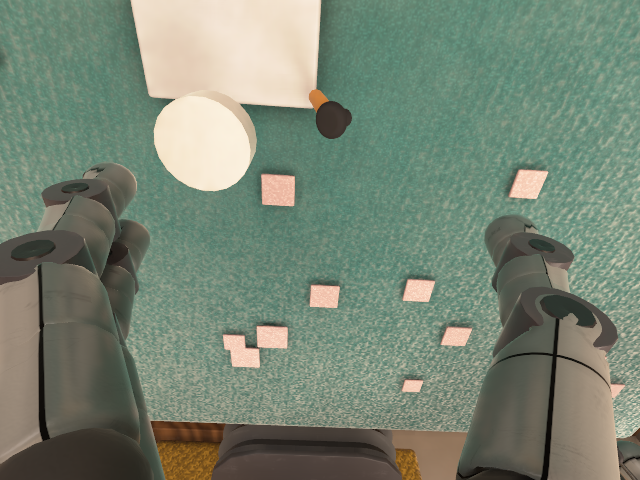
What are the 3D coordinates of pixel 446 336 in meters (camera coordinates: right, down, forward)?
(0.146, 0.111, 0.382)

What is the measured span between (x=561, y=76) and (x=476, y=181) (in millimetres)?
93

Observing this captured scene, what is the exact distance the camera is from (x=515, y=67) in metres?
0.242

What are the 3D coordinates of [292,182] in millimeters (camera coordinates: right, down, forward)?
(-24, -49, 283)

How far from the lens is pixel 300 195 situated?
0.296 m

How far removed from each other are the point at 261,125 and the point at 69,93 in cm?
14.6

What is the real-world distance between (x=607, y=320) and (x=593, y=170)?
278 millimetres

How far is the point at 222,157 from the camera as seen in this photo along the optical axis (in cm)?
18.3

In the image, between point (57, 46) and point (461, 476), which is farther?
point (57, 46)

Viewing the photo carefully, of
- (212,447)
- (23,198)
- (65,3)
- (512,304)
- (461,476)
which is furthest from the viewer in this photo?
(212,447)

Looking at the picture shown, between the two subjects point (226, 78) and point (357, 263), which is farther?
point (357, 263)

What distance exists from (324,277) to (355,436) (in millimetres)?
344

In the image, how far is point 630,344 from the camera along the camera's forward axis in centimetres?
39.8

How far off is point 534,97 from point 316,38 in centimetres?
17.2

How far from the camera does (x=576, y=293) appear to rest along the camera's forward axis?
0.356 meters

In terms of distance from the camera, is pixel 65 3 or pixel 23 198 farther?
pixel 23 198

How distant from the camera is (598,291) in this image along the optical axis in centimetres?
35.4

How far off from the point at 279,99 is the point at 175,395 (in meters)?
0.416

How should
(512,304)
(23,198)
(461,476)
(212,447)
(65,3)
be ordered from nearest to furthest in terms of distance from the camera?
(461,476), (512,304), (65,3), (23,198), (212,447)

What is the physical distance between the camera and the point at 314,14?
0.210 metres

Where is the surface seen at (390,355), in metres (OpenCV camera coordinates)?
(0.087, 0.143, 0.408)

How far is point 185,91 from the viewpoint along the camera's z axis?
0.234m

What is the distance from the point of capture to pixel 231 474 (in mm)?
523
